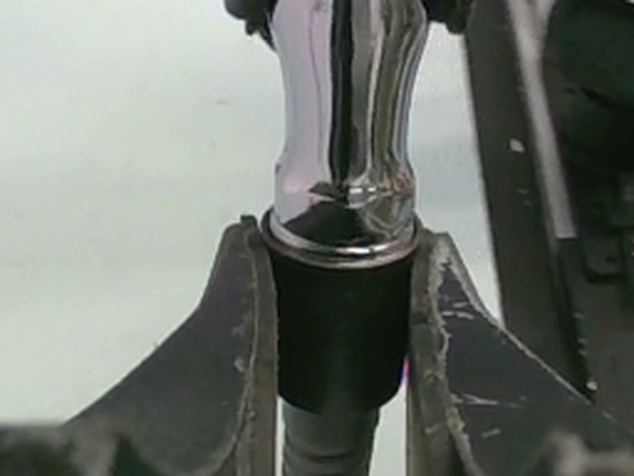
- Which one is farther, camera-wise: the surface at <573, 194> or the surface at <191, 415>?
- The surface at <573, 194>.
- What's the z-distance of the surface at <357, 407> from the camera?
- ~5.6 in.
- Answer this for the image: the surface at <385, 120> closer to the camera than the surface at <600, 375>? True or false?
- True.
